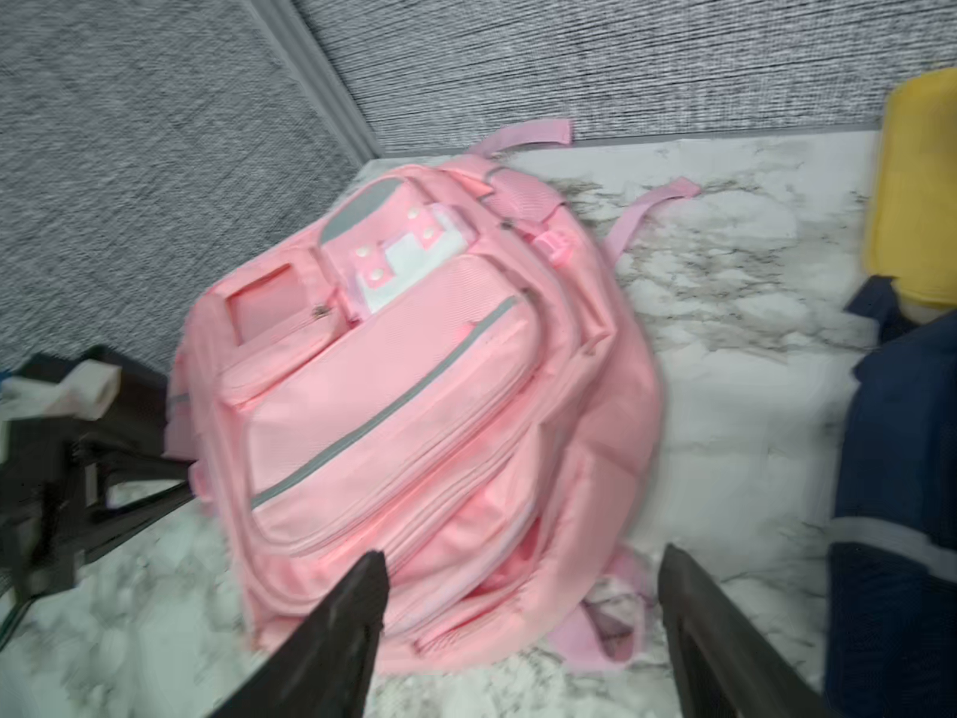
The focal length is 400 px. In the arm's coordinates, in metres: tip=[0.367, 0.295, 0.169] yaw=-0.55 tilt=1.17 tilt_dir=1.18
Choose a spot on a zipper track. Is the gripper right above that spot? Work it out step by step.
Zipper track: at (296, 477)
Spot straight below the gripper: (631, 642)
Error right in the image ≈ -0.174 m
Error up in the image ≈ 0.075 m
Image right, in the arm's axes = (cos(yaw), sin(yaw)) = (cos(-0.55), sin(-0.55)) = (0.853, -0.523)
Image up, in the arm's axes = (-sin(yaw), cos(yaw)) = (0.523, 0.853)
Move = error right × image right + error up × image up = -0.174 × (0.853, -0.523) + 0.075 × (0.523, 0.853) = (-0.109, 0.155) m
Target = tip + move = (0.367, 0.295) + (-0.109, 0.155) = (0.258, 0.450) m
Distance to move = √((-0.109)² + 0.155²) = 0.189 m
Lined up (within 0.02 m)? 0.189 ≥ 0.02, so no
